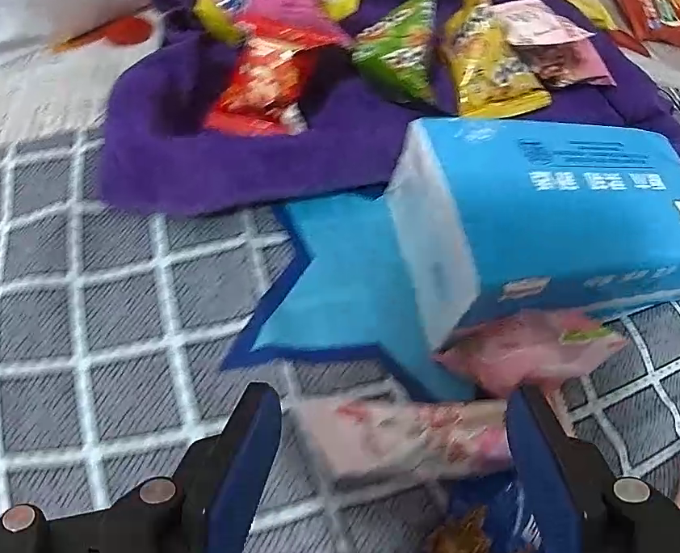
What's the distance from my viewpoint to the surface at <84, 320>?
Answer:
The camera is 193 millimeters from the surface at <84, 320>.
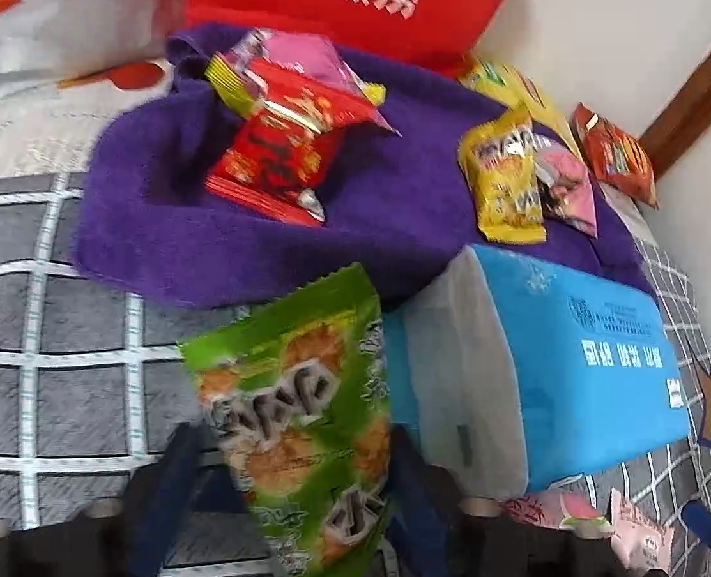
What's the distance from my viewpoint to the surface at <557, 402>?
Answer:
The camera is 109 millimeters from the surface at <557, 402>.
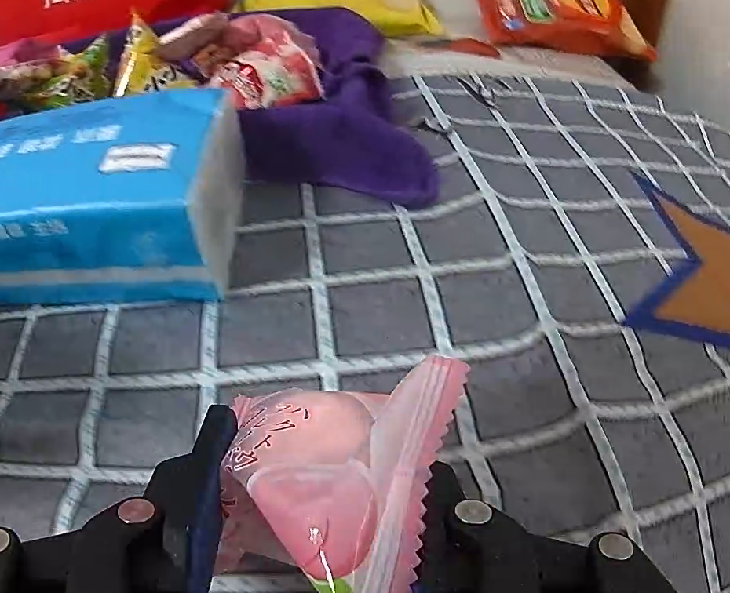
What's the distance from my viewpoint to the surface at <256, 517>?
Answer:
The camera is 93 millimeters from the surface at <256, 517>.
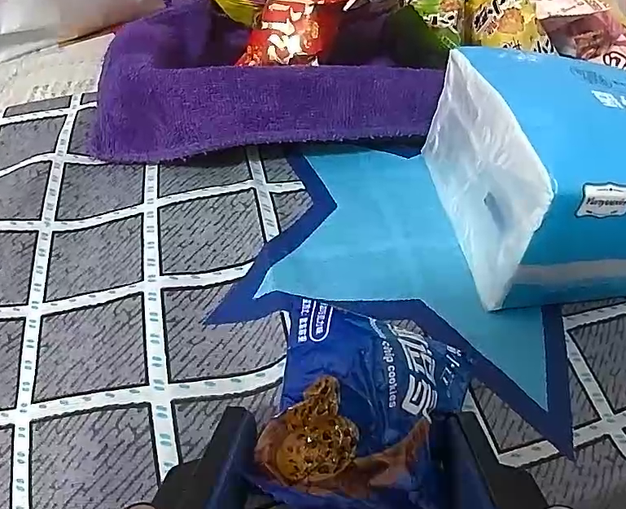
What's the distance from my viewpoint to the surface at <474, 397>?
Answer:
The camera is 131 millimeters from the surface at <474, 397>.
